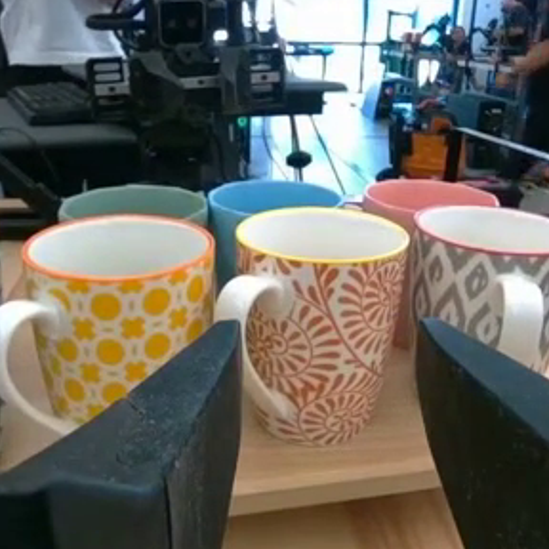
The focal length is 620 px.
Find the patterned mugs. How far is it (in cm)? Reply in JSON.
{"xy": [325, 338], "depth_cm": 29.3}
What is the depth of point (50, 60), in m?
1.490
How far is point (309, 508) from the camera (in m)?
0.333
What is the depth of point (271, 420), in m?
0.327
